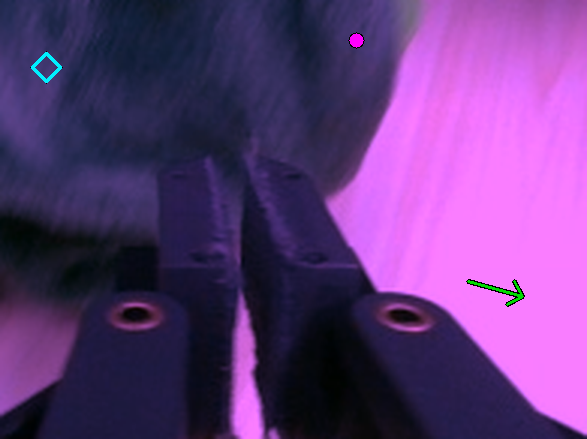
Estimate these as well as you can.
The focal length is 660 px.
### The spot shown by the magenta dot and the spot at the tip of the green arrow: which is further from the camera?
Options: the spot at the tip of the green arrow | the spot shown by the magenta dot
the spot at the tip of the green arrow

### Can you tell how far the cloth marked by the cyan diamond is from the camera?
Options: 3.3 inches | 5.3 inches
5.3 inches

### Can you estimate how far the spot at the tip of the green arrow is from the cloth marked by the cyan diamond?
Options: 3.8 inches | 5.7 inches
5.7 inches

